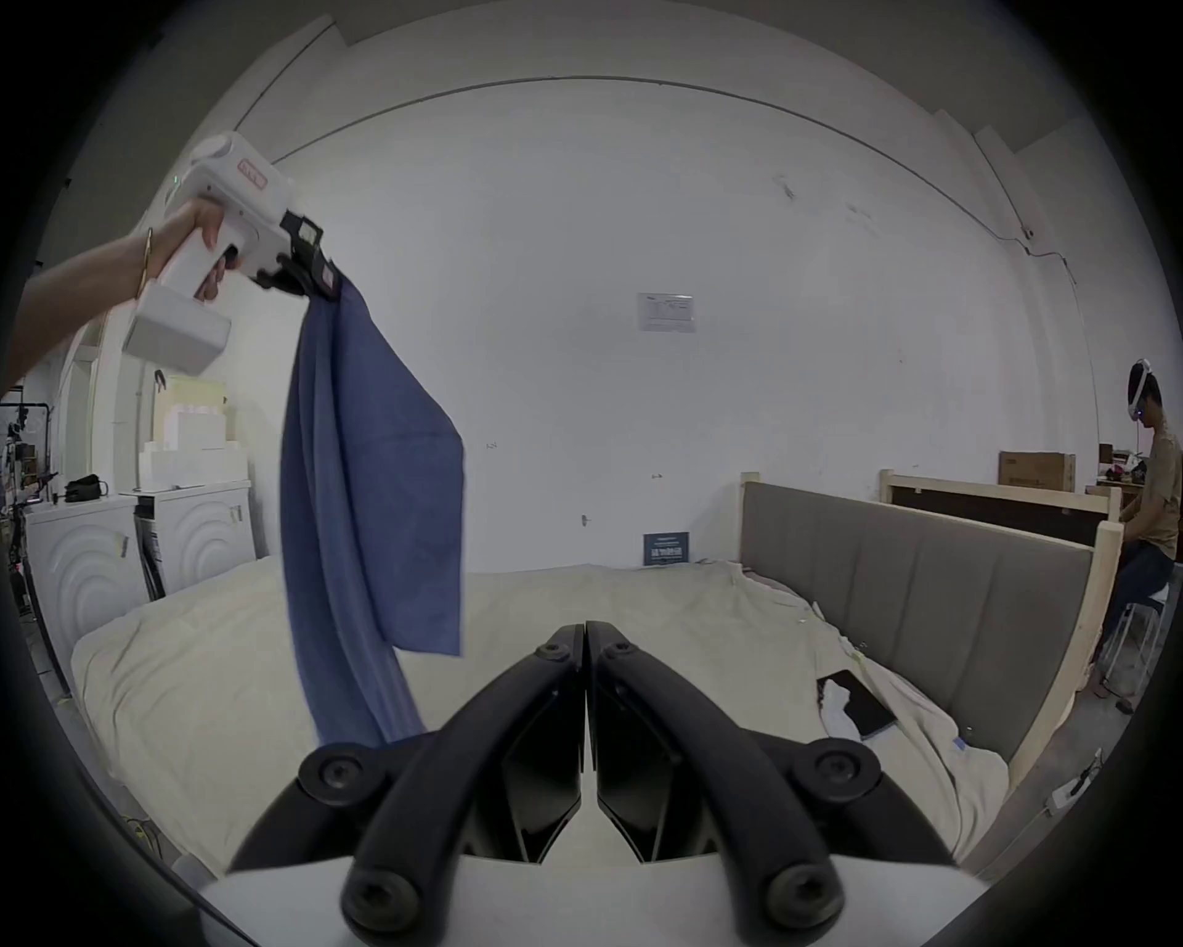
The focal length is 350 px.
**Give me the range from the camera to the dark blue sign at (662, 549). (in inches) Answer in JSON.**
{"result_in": 50.4}

